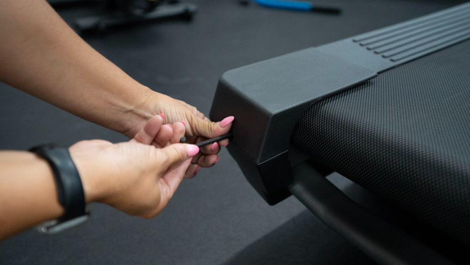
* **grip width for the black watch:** 2 centimetres
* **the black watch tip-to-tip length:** 7 centimetres
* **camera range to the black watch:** 37 centimetres
